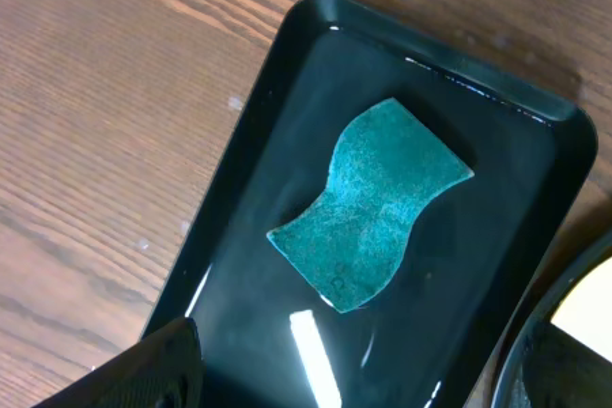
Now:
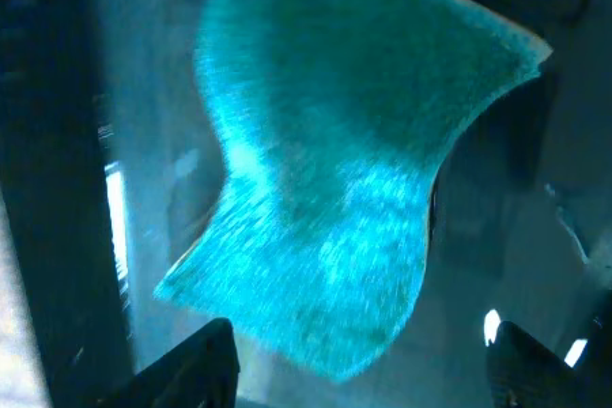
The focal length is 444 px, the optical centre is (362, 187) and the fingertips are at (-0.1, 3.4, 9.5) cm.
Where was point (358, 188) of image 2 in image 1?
[387, 207]
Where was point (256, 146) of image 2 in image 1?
[349, 179]
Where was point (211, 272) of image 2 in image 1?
[299, 234]
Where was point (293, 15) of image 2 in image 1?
[385, 133]
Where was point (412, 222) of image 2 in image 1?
[403, 232]
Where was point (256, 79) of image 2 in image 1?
[361, 151]
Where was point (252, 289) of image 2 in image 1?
[317, 247]
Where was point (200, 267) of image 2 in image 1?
[294, 230]
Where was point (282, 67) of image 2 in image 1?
[374, 150]
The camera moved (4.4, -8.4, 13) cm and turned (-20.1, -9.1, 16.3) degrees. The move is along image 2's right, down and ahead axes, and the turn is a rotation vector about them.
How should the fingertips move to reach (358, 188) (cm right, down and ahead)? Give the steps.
In image 1: (387, 207)
Lens distortion: small
With the camera's turn undone = (387, 207) rotated by (20.1, 9.1, -16.3) degrees = (444, 28)
Disparity in y = 28 - 188 = -160 px
Pixels from centre = 28 - 187 = -159 px
Depth = (focal length * move down - pixels from centre * move ahead) / disparity = (444 * (-8.4) - (-159) * 13) / (-160) = (-3729.6 - (-2067)) / (-160) = -1662.6 / (-160) = 10.4 cm
Right of the camera = (x - centre x) * depth / focal length = (358 - 362) * 10.4 / 444 = -0.1 cm
Down from the camera = (y - centre y) * depth / focal length = (188 - 187) * 10.4 / 444 = 0.0 cm
Offset = (right, down, depth) - fingertips = (-0.1, 0.0, 10.4) - (-0.1, 3.4, 9.5) = (0.0, -3.4, 0.9) cm
Would the fingertips close on that exact spot? no
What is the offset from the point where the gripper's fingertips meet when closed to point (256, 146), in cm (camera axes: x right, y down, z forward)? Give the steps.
In image 1: (349, 179)
Lens distortion: small
With the camera's turn undone = (349, 179) rotated by (20.1, 9.1, -16.3) degrees = (396, 10)
Disparity in x = 396 - 256 = 140 px
Pixels from centre = 396 - 362 = 34 px
Depth = (focal length * move right - pixels from centre * move ahead) / disparity = (444 * 4.4 - 34 * 13) / 140 = (1953.6 - 442) / 140 = 1511.6 / 140 = 10.8 cm
Right of the camera = (x - centre x) * depth / focal length = (256 - 362) * 10.8 / 444 = -2.6 cm
Down from the camera = (y - centre y) * depth / focal length = (146 - 187) * 10.8 / 444 = -1.0 cm
Offset = (right, down, depth) - fingertips = (-2.6, -1.0, 10.8) - (-0.1, 3.4, 9.5) = (-2.5, -4.4, 1.3) cm
Would the fingertips close on that exact spot? no
